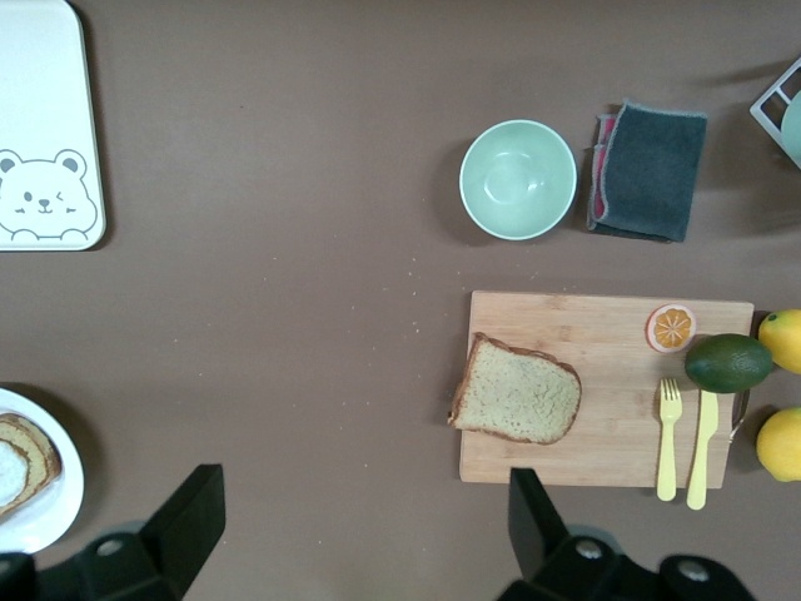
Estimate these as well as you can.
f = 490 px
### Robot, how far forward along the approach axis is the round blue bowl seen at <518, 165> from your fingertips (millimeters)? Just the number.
384

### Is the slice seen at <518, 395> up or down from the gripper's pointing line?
down

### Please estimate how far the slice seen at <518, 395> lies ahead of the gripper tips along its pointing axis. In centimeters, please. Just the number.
39

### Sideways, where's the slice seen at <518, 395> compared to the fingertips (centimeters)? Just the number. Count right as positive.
+15

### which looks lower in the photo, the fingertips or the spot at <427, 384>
the fingertips

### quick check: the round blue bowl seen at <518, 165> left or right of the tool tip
right

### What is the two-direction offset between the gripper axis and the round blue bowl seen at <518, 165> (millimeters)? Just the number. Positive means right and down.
+140, -165

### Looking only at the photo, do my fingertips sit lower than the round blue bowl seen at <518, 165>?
yes

